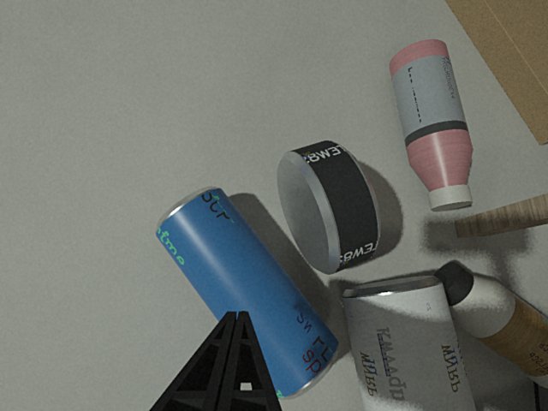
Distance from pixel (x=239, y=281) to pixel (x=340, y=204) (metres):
0.073
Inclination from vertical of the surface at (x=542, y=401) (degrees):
0
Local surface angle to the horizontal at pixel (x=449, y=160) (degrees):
30
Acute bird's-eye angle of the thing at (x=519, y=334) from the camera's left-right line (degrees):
35
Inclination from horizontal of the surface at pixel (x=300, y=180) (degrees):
90
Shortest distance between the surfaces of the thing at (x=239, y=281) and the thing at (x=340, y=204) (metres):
0.017
